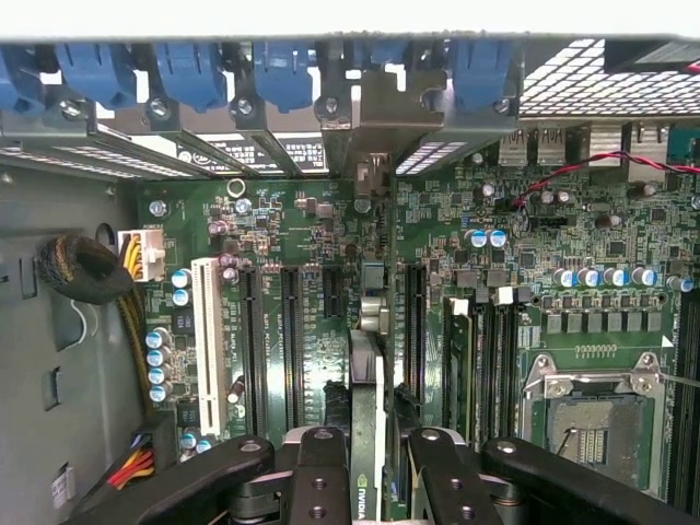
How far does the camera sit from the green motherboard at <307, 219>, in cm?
around 21 cm
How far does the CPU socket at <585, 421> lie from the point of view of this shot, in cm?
around 22 cm
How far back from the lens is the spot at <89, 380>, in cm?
around 18 cm
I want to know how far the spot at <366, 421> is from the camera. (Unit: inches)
around 6 in
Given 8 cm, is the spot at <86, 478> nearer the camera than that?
no
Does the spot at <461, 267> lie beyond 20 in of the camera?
no
